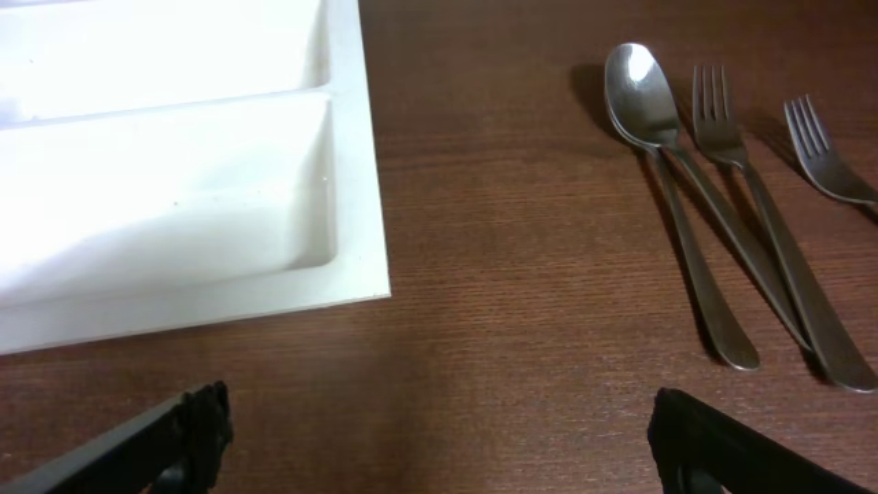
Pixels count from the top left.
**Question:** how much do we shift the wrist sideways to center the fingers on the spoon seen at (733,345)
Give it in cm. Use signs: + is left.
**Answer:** -13

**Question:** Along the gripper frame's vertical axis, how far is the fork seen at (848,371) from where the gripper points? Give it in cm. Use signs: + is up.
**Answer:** -6

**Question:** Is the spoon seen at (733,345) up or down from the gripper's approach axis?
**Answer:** down

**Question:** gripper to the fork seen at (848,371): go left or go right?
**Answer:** right

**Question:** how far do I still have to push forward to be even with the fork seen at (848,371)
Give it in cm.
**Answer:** 8

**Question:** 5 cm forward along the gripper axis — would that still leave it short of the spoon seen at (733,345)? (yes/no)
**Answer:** yes

